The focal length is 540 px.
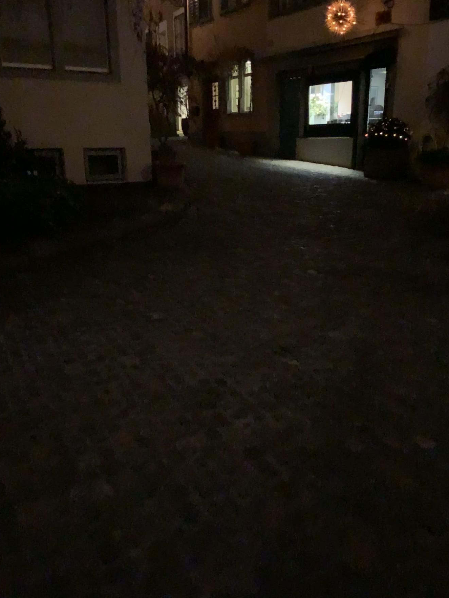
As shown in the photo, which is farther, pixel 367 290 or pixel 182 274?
pixel 182 274

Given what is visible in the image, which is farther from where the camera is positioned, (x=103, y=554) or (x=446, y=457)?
(x=446, y=457)

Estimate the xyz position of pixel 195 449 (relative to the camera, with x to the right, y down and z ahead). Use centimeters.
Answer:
(-12, 65, 231)

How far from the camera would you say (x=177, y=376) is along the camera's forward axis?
9.67 feet

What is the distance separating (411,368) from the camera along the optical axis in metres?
3.07

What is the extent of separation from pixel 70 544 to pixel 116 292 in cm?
267

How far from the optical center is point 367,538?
183 cm

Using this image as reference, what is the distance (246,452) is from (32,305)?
2.36 metres

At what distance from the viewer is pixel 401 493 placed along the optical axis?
6.74 feet

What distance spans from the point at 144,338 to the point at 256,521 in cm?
173

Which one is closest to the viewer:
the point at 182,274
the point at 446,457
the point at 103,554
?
the point at 103,554

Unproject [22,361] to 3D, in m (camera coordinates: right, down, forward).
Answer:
(-1.16, 0.36, 3.10)

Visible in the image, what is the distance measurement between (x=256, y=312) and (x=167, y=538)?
2230 millimetres

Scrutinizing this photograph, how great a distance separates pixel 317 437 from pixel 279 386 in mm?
484

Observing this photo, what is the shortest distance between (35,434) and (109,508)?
621mm

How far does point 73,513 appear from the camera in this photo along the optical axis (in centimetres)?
192

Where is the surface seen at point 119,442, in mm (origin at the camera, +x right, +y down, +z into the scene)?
(-459, 624, 2348)

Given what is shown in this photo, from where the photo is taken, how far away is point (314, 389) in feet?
9.27

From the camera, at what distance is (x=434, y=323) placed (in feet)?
12.3

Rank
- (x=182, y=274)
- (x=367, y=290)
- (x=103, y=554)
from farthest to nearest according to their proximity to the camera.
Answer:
(x=182, y=274) → (x=367, y=290) → (x=103, y=554)

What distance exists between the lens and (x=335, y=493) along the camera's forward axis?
6.72ft

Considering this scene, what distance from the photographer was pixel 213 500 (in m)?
2.00
